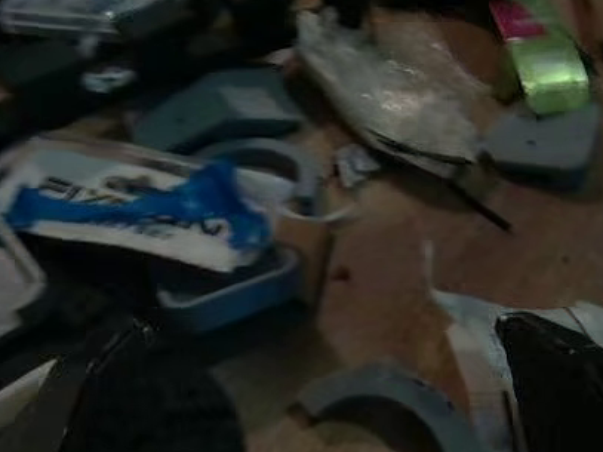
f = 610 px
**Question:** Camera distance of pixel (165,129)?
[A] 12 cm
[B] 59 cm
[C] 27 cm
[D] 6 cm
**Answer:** C

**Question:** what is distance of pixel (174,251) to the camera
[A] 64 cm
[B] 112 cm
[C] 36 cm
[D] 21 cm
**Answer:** D

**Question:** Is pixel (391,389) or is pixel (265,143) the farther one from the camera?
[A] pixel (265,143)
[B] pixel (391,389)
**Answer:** A

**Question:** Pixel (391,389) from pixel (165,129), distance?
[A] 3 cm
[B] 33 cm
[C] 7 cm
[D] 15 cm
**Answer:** D

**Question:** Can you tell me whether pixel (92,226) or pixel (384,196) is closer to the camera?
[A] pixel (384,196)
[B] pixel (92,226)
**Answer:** B

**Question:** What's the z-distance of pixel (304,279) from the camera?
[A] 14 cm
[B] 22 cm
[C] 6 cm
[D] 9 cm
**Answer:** B

